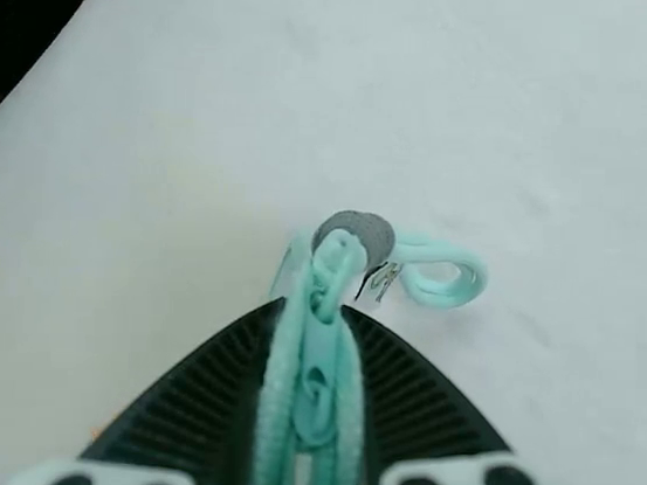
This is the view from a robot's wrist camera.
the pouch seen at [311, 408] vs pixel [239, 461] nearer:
pixel [239, 461]
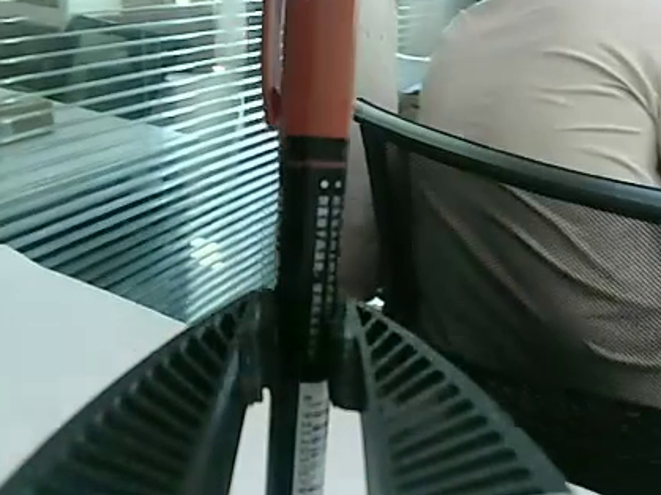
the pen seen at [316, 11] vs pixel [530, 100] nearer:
pen seen at [316, 11]
